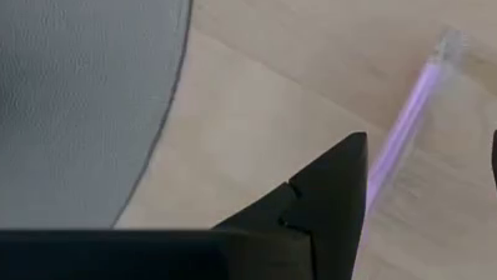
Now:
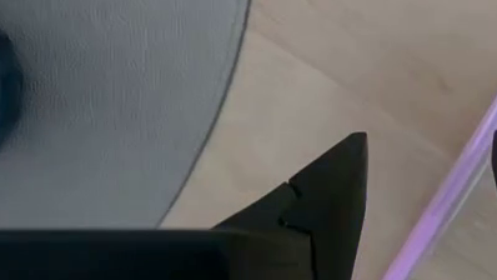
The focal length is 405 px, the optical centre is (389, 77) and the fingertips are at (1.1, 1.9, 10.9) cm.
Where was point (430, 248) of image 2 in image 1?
[370, 213]
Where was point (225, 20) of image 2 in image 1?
[168, 23]
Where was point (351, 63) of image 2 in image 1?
[290, 54]
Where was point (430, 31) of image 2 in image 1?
[357, 21]
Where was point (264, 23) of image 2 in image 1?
[206, 23]
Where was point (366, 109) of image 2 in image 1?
[309, 97]
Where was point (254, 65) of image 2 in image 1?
[200, 62]
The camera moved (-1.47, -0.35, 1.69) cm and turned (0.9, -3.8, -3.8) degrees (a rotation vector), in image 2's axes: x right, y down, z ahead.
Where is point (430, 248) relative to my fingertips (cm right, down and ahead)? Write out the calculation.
Same point in image 1: (370, 213)
Lens distortion: small
With the camera's turn undone = (370, 213) rotated by (-0.9, 3.8, 3.8) degrees = (388, 219)
Disparity in x = 388 − 430 = -42 px
Pixels from centre = 388 − 389 = -1 px
Depth = (focal length × move right − pixels from centre × move ahead) ÷ disparity = (405 × (-1.47) − (-1) × 1.69) ÷ (-42) = (-595.35 − (-1.69)) ÷ (-42) = -593.66 ÷ (-42) = 14.1 cm
Right of the camera = (x − centre x) × depth ÷ focal length = (430 − 389) × 14.1 ÷ 405 = 1.4 cm
Down from the camera = (y − centre y) × depth ÷ focal length = (248 − 77) × 14.1 ÷ 405 = 6.0 cm
Offset = (right, down, depth) − fingertips = (1.4, 6.0, 14.1) − (1.1, 1.9, 10.9) = (0.3, 4.1, 3.2) cm
Between the fingers? no
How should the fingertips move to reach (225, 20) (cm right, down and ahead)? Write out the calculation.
Same point in image 1: (168, 23)
Lens distortion: small
With the camera's turn undone = (168, 23) rotated by (-0.9, 3.8, 3.8) degrees = (206, 18)
Disparity in x = 206 − 225 = -19 px
Pixels from centre = 206 − 389 = -183 px
Depth = (focal length × move right − pixels from centre × move ahead) ÷ disparity = (405 × (-1.47) − (-183) × 1.69) ÷ (-19) = (-595.35 − (-309.27)) ÷ (-19) = -286.08 ÷ (-19) = 15.1 cm
Right of the camera = (x − centre x) × depth ÷ focal length = (225 − 389) × 15.1 ÷ 405 = -6.1 cm
Down from the camera = (y − centre y) × depth ÷ focal length = (20 − 77) × 15.1 ÷ 405 = -2.1 cm
Offset = (right, down, depth) − fingertips = (-6.1, -2.1, 15.1) − (1.1, 1.9, 10.9) = (-7.2, -4.0, 4.2) cm
Between the fingers? no
